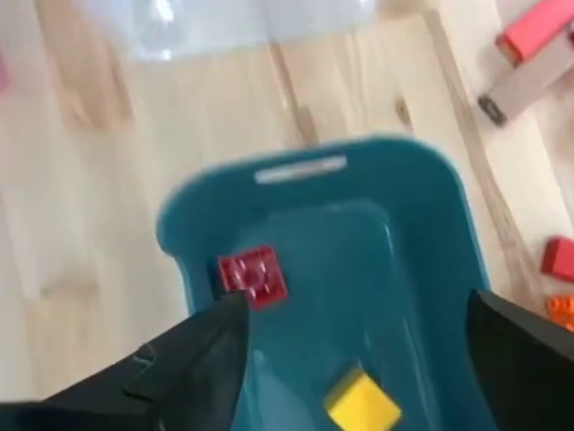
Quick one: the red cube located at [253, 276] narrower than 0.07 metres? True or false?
true
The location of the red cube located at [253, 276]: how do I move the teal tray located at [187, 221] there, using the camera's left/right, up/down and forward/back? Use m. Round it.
right: 0.02 metres, down: 0.03 metres, forward: 0.04 metres
